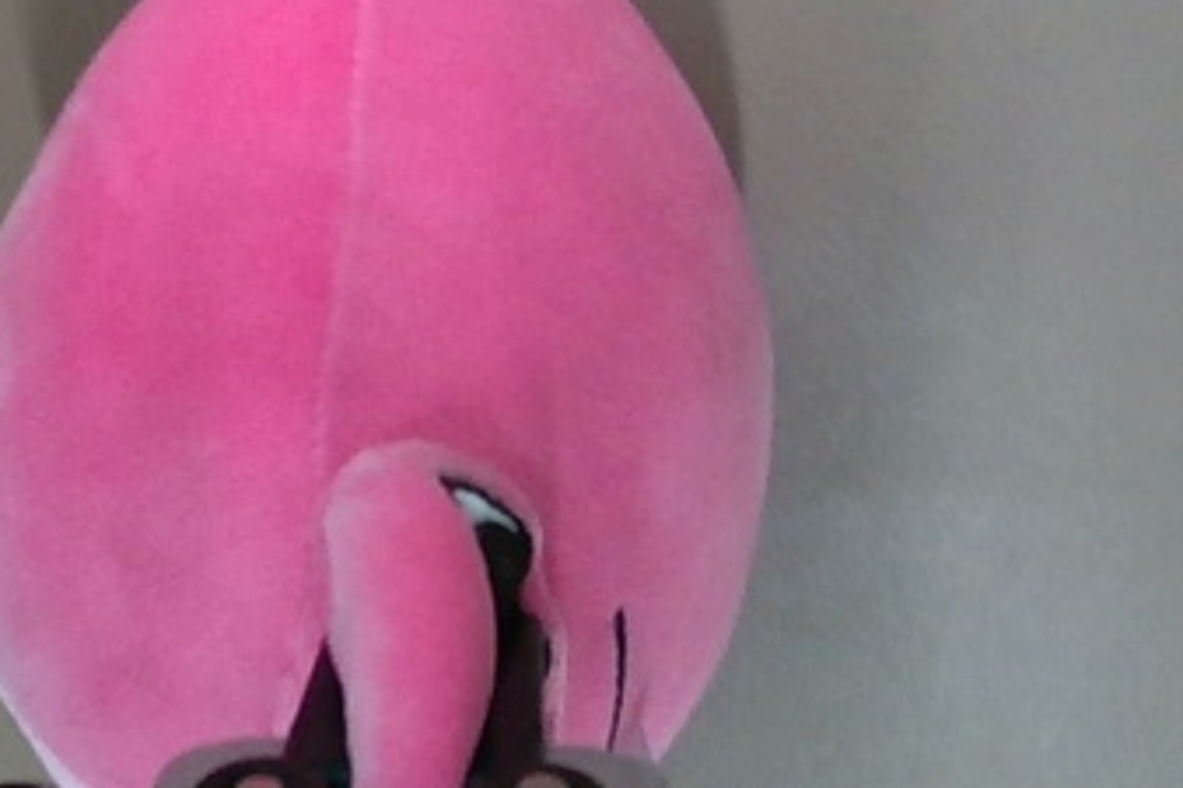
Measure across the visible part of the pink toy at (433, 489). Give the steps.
True span ≈ 13.7 cm
Edge pixels: (19, 198), (704, 679)
Span in pixels = √((704 − 19)² + (679 − 198)²) = 837 px
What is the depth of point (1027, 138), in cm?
26.7
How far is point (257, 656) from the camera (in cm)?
17.2
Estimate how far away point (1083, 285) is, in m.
0.28
